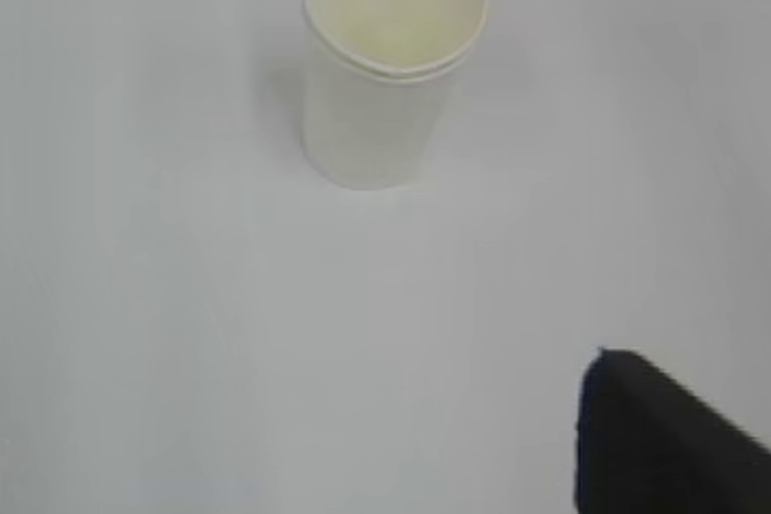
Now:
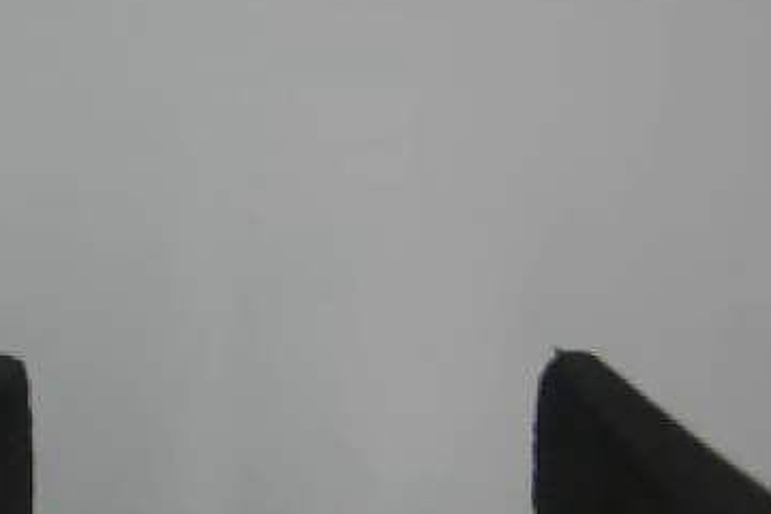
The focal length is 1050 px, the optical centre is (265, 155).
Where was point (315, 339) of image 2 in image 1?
out of view
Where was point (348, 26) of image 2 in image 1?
out of view
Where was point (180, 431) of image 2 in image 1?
out of view
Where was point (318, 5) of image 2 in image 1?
out of view
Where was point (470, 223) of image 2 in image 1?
out of view
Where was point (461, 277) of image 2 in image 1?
out of view
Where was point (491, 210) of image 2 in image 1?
out of view
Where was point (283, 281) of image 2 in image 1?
out of view
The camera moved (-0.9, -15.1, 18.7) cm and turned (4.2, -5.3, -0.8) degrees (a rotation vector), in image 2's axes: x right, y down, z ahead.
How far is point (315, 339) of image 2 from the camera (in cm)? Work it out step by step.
Same point in image 1: out of view, so can't triangulate
Depth by eye ~ 36.6 cm
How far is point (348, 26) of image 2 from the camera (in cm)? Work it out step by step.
Same point in image 1: out of view, so can't triangulate
Depth by eye ~ 47.8 cm
